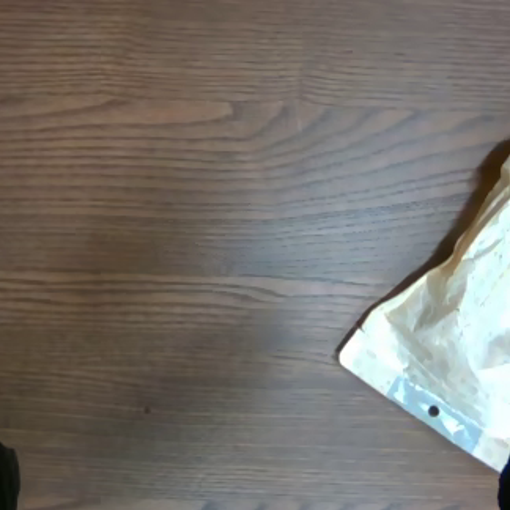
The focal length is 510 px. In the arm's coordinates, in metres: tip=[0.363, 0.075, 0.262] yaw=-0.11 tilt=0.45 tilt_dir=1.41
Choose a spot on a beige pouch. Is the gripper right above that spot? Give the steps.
Beige pouch: pixel (463, 347)
Where the gripper would land: (240, 329)
Error right in the image ≈ 0.145 m
Error up in the image ≈ -0.006 m
Image right, in the arm's axes = (cos(yaw), sin(yaw)) = (cos(-0.11), sin(-0.11)) = (0.994, -0.110)
Image up, in the arm's axes = (-sin(yaw), cos(yaw)) = (0.110, 0.994)
Move = error right × image right + error up × image up = 0.145 × (0.994, -0.110) + (-0.006) × (0.110, 0.994) = (0.143, -0.022) m
Target = tip + move = (0.363, 0.075) + (0.143, -0.022) = (0.506, 0.053) m
Length of the move = √(0.143² + (-0.022)²) = 0.145 m
Lined up (within 0.02 m)? 0.145 ≥ 0.02, so no
